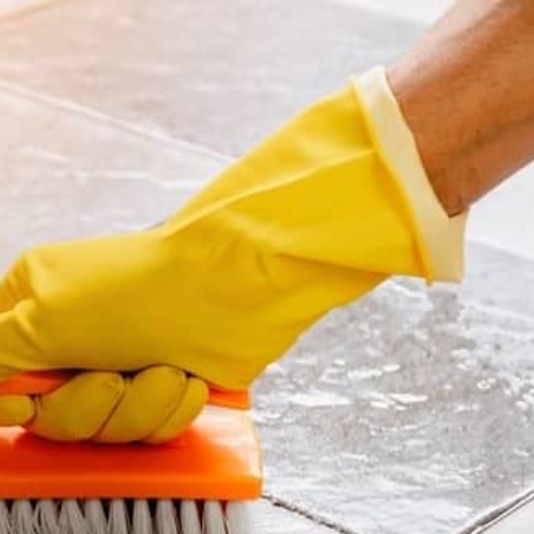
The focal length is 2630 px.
I'd like the distance from the camera to the yellow rubber glove located at column 206, row 277.
1081 mm
